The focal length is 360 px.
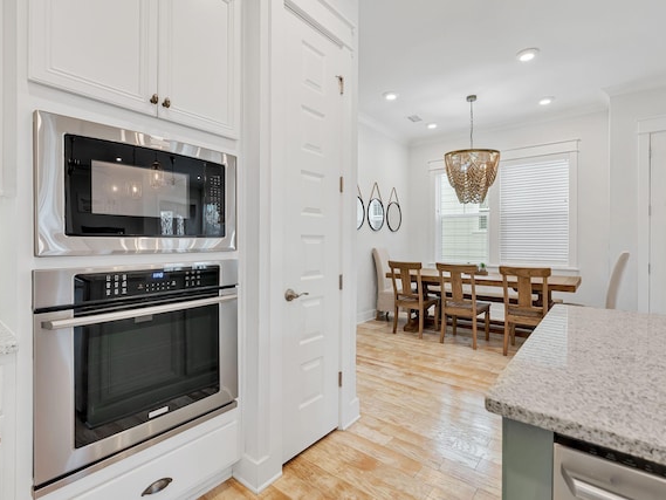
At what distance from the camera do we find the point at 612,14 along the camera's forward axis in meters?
2.85

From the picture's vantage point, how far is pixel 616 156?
4.12 m

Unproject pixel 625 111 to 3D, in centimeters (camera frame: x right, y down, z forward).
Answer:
(320, -152, 411)

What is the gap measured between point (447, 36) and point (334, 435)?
127 inches

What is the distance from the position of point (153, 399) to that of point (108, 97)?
1157 mm

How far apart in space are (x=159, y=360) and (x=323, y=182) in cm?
125

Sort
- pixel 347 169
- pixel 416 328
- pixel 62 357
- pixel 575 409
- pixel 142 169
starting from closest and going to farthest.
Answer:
pixel 575 409
pixel 62 357
pixel 142 169
pixel 347 169
pixel 416 328

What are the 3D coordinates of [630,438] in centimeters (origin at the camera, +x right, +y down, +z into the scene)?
(45, 29, 57)

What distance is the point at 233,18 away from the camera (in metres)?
1.68

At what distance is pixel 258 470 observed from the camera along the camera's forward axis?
5.60 feet

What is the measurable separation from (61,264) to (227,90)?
102cm

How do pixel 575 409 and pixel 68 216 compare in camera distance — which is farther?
pixel 68 216

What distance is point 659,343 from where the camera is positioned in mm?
1075

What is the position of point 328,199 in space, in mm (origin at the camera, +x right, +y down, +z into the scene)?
(-30, -298, 2149)

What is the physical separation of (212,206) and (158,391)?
80cm

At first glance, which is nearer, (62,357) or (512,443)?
(512,443)

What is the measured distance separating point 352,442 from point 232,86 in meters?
2.06

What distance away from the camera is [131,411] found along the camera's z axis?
1354mm

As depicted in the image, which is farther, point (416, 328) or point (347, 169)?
point (416, 328)

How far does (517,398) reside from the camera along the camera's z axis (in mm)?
703

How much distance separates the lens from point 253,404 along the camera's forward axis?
5.71ft

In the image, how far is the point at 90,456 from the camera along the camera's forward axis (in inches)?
48.6

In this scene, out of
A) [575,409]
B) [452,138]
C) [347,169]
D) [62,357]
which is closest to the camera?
[575,409]
